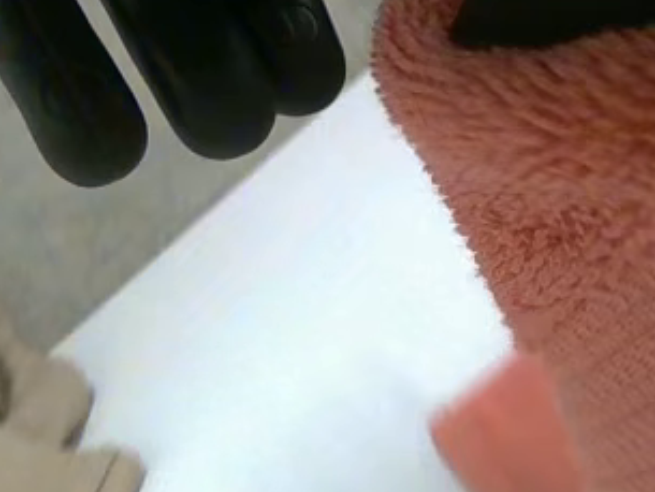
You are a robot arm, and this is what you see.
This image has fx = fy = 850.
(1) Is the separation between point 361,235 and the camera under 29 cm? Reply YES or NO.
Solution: NO
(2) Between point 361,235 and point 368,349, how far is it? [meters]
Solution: About 0.109 m.
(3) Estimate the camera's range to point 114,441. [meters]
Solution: It's roughly 0.530 m from the lens.
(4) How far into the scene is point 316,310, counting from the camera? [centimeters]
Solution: The depth is 49.8 cm.
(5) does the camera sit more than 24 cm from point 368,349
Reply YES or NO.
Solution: YES
